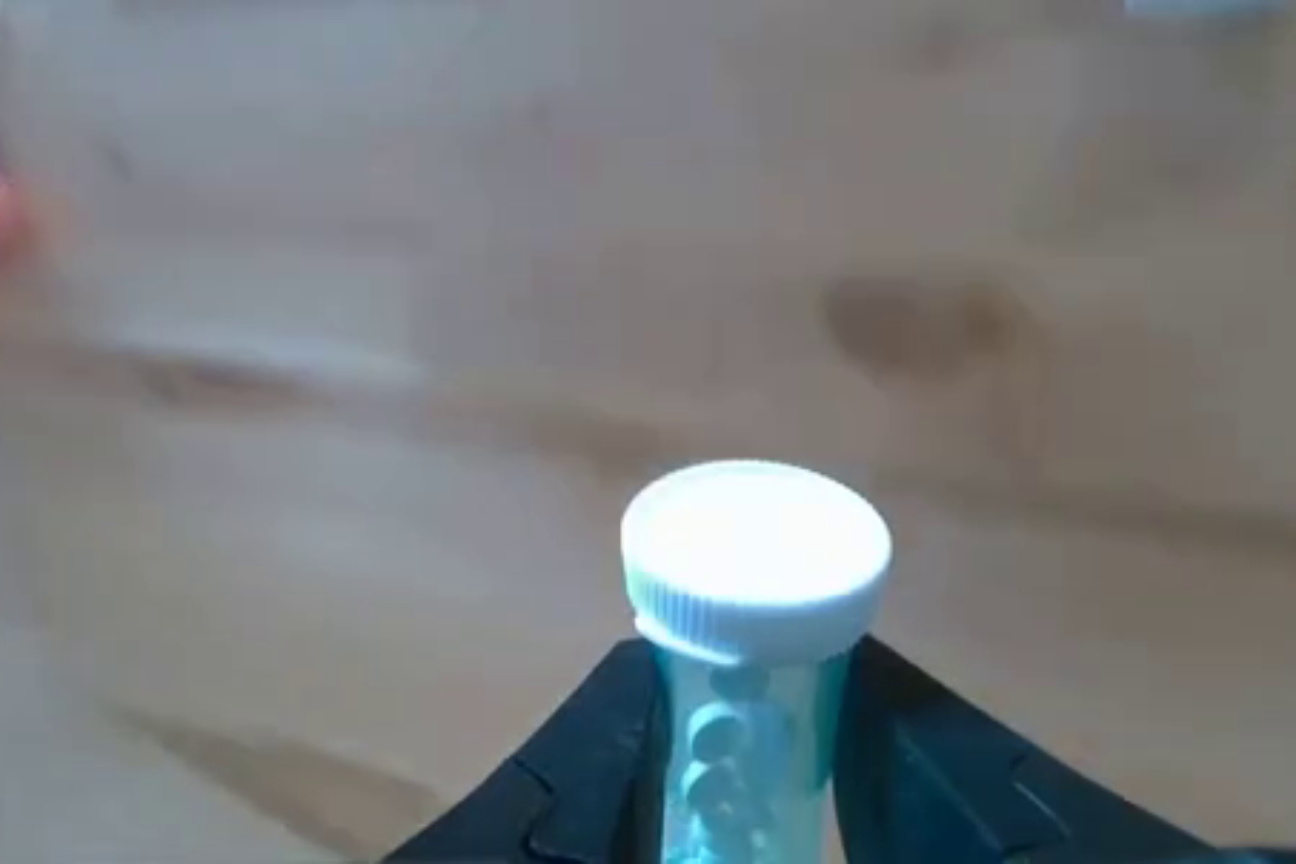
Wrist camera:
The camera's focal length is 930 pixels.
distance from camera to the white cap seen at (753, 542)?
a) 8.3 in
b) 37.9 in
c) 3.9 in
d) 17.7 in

c

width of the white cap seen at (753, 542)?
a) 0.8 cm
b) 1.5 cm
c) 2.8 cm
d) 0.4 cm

c

